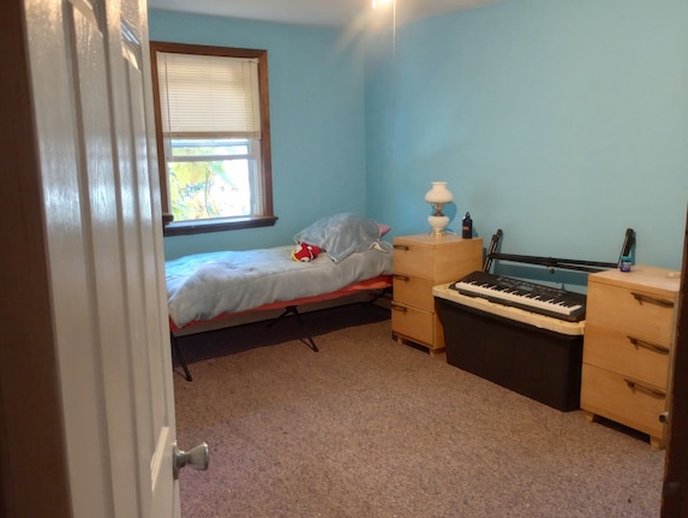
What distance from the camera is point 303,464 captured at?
260 centimetres

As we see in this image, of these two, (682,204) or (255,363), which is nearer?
(682,204)

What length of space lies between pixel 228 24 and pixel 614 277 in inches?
132

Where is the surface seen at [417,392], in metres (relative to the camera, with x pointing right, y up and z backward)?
(0.43, -0.79, -3.33)

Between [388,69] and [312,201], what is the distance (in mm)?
1297

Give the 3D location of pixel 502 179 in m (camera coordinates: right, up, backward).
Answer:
(1.12, 0.56, -3.97)

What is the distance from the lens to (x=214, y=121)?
448 centimetres

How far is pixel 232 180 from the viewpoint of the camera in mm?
4699

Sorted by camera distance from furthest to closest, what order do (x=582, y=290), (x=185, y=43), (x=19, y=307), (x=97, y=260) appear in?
(x=185, y=43), (x=582, y=290), (x=97, y=260), (x=19, y=307)

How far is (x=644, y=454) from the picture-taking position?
2.60 metres

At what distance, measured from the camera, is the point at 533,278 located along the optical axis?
387cm

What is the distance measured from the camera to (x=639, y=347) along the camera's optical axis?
2.68 meters

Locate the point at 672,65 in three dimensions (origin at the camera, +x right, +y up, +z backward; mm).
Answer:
(1738, 1021, -2956)

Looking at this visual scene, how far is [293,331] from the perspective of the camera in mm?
4500

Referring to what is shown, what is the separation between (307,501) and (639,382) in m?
1.66

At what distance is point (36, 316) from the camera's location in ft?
1.31

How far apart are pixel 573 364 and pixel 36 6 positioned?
3060 mm

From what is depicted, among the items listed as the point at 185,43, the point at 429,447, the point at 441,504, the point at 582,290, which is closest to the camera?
the point at 441,504

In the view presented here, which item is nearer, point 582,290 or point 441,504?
point 441,504

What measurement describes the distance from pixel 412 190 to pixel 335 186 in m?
0.74

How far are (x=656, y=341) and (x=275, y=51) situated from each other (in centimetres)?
354

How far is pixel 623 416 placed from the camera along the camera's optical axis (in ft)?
9.10

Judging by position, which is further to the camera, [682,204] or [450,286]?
[450,286]
